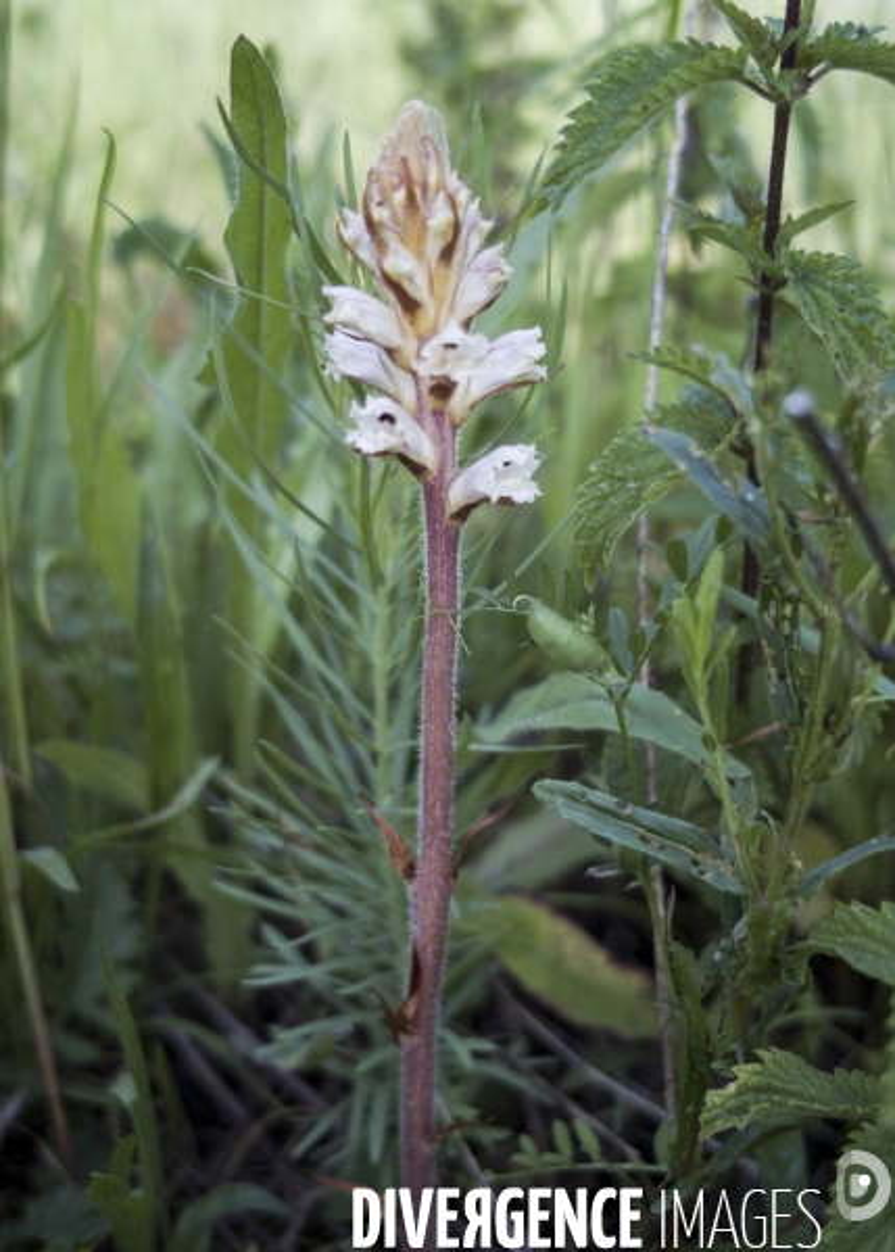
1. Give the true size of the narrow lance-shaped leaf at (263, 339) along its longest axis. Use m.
About 0.183 meters.
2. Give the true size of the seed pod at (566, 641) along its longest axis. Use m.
About 0.026 meters.
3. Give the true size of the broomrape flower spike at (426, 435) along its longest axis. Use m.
About 0.245 meters.
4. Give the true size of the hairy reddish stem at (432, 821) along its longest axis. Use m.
About 0.191 meters.
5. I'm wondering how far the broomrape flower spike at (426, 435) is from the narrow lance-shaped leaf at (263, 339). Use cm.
About 11.7 centimeters.
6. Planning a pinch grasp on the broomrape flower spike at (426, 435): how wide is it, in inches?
About 1.5 inches.
